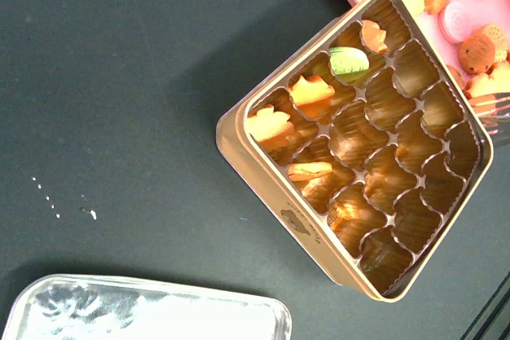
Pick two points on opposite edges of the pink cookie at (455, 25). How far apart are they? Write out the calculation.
Real span ~ 3.9 cm
Edges: (446, 7), (463, 40)
Span in the image = sqrt((463 - 446)**2 + (40 - 7)**2) = 37 px
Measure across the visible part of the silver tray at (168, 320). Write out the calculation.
Real span ~ 18.3 cm
Edges: (9, 317), (290, 317)
Span in the image = 290 - 9 = 281 px
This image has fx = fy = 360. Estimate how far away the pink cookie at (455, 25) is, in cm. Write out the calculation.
Distance = focal length * real span / span in the image = 360 * 3.9 / 37 = 37.9 cm
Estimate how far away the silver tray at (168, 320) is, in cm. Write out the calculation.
Distance = focal length * real span / span in the image = 360 * 18.3 / 281 = 23.4 cm
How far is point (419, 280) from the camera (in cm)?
34.1
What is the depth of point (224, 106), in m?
0.269
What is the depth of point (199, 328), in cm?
24.9
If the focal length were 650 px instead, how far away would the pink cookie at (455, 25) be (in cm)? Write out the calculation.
Distance = focal length * real span / span in the image = 650 * 3.9 / 37 = 68.5 cm
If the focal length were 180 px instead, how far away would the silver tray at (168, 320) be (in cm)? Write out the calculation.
Distance = focal length * real span / span in the image = 180 * 18.3 / 281 = 11.7 cm
